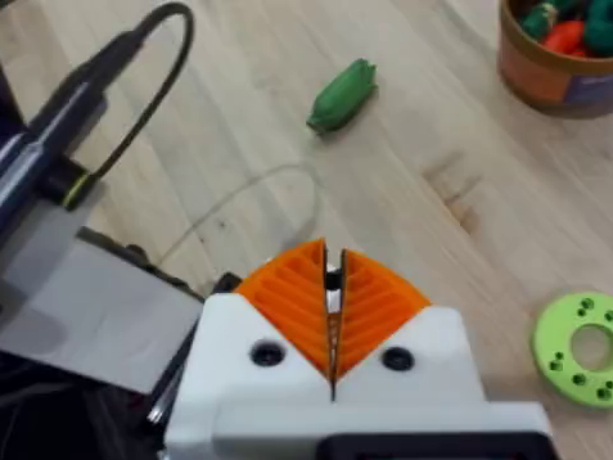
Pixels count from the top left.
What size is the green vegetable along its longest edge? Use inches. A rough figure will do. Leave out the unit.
4
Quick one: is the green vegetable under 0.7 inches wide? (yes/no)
No
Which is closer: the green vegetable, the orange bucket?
orange bucket
